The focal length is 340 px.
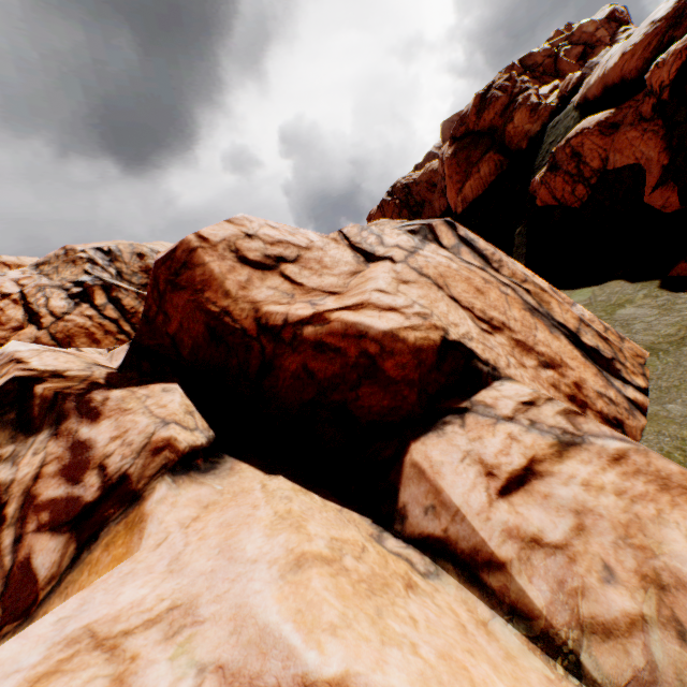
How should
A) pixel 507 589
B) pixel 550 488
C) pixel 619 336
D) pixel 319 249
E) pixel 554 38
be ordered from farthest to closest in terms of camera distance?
pixel 554 38
pixel 619 336
pixel 319 249
pixel 550 488
pixel 507 589

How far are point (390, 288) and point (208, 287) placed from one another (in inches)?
142

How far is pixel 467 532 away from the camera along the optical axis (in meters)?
4.17

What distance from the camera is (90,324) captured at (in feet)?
128

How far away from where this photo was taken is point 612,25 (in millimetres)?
73750

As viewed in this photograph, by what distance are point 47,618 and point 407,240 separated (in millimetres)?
8956

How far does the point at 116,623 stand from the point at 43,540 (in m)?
2.41

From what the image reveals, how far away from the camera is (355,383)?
18.9 feet

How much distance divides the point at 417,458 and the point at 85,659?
397cm

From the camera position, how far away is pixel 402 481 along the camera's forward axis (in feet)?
16.8

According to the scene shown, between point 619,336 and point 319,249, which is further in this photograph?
point 619,336

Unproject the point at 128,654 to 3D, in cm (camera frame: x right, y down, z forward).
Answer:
(-149, 216, 238)

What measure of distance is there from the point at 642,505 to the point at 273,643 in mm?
4155

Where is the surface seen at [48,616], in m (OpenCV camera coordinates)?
(-2.37, 2.19, 2.76)

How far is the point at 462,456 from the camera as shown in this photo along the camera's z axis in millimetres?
4902

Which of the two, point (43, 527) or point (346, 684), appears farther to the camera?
point (43, 527)

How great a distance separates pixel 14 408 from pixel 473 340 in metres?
7.91

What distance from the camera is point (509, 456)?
4.74 meters

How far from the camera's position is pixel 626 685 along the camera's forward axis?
2.87 m

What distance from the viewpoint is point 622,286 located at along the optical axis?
1541 centimetres

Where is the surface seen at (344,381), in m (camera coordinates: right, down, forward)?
(0.01, 0.65, 5.83)

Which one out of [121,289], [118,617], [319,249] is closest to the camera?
[118,617]

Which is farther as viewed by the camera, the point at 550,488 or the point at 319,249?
the point at 319,249
